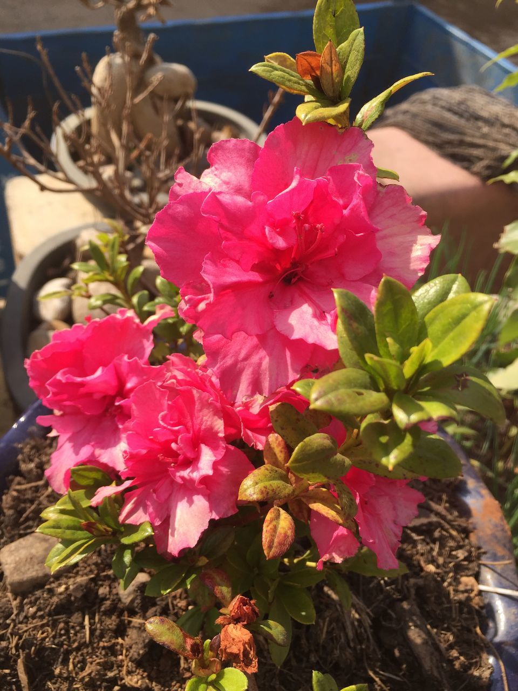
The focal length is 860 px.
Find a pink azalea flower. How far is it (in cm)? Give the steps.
Location: (284, 249)
Opposite edges: (201, 340), (371, 143)
Apparent size = √((371 − 201)² + (340 − 143)²) = 260 px
Physical size ≈ 7.1 cm
Depth = focal length × physical size / apparent size = 860 × 7.1 / 260 = 23.5 cm
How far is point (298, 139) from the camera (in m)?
0.24
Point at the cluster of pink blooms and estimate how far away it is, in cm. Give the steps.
Location: (244, 333)
Opposite edges: (127, 520), (358, 129)
Apparent size = √((358 − 127)² + (520 − 129)²) = 454 px
Physical size ≈ 12.8 cm
Depth = focal length × physical size / apparent size = 860 × 12.8 / 454 = 24.2 cm
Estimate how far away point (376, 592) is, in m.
0.35
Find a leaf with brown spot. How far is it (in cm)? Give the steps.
Location: (173, 637)
Opposite edges: (147, 621), (201, 654)
Apparent size = √((201 − 147)² + (654 − 621)²) = 63 px
Physical size ≈ 1.9 cm
Depth = focal length × physical size / apparent size = 860 × 1.9 / 63 = 25.9 cm
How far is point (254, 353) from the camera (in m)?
0.23
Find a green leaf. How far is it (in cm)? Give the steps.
Location: (465, 390)
Opposite edges: (427, 374), (504, 408)
Apparent size = √((504 − 427)² + (408 − 374)²) = 84 px
Physical size ≈ 2.2 cm
Depth = focal length × physical size / apparent size = 860 × 2.2 / 84 = 22.5 cm
